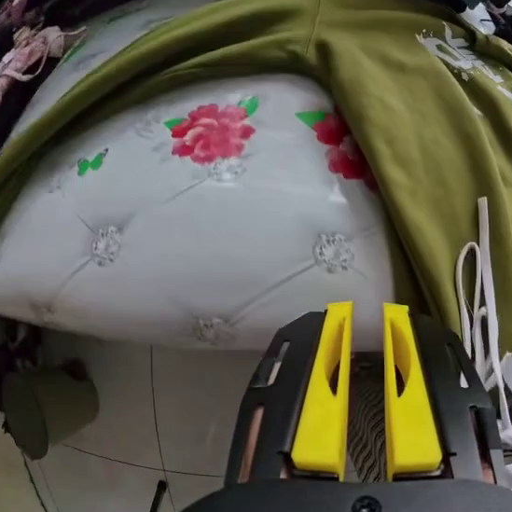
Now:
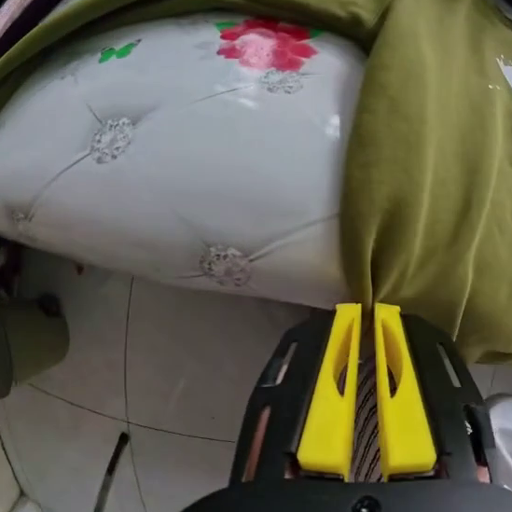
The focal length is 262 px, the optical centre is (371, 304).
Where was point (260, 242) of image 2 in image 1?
[238, 308]
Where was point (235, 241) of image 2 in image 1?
[219, 311]
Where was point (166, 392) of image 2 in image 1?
[199, 438]
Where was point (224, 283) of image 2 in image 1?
[216, 344]
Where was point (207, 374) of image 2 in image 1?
[236, 416]
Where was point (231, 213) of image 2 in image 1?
[210, 290]
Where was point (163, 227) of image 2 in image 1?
[162, 309]
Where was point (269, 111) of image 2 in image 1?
[223, 199]
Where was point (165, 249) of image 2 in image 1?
[167, 325]
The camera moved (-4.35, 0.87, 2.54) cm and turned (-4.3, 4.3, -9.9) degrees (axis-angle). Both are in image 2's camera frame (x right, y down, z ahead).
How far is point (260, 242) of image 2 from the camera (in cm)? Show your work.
Same point in image 1: (238, 308)
Lens distortion: too large to triangulate
Estimated depth ≈ 14.1 cm
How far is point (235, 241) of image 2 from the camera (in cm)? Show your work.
Same point in image 1: (219, 311)
Lens distortion: too large to triangulate
Estimated depth ≈ 13.6 cm
